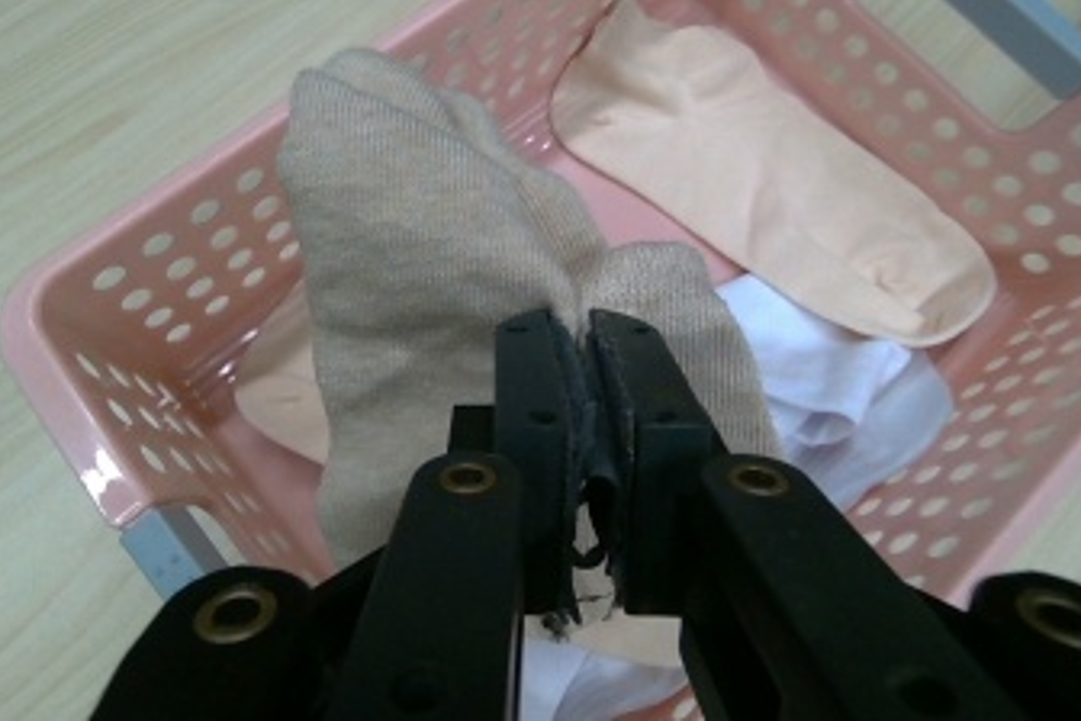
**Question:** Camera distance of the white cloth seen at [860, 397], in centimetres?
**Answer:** 22.2 cm.

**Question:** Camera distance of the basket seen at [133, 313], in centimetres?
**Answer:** 20.3 cm.

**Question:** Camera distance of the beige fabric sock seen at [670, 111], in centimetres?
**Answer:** 28.6 cm.

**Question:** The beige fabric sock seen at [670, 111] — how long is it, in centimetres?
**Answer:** 18.1 cm.

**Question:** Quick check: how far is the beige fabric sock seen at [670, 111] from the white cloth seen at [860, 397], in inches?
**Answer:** 5.4 in.

